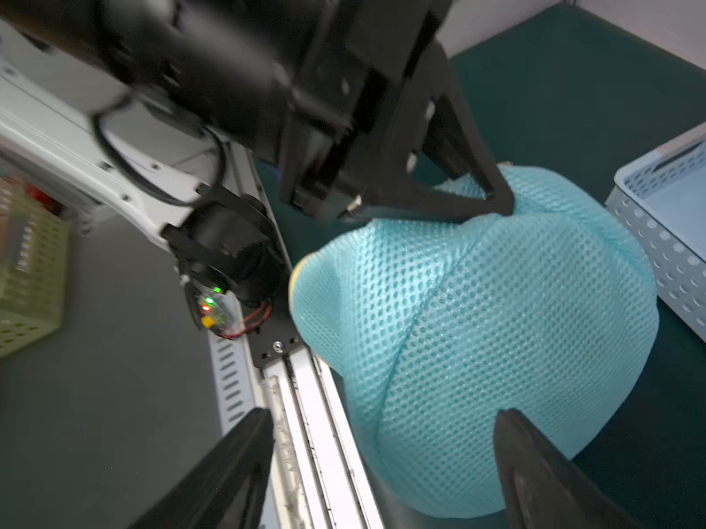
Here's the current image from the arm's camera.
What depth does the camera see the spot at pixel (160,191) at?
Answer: 28.2 cm
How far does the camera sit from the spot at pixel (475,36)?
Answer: 60.0 cm
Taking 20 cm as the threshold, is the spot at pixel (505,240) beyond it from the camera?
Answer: no
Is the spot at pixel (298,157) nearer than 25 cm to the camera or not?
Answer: yes
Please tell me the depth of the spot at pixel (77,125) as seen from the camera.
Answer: 27.3 cm
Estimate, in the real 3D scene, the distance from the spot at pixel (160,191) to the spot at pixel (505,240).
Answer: 29.0 cm
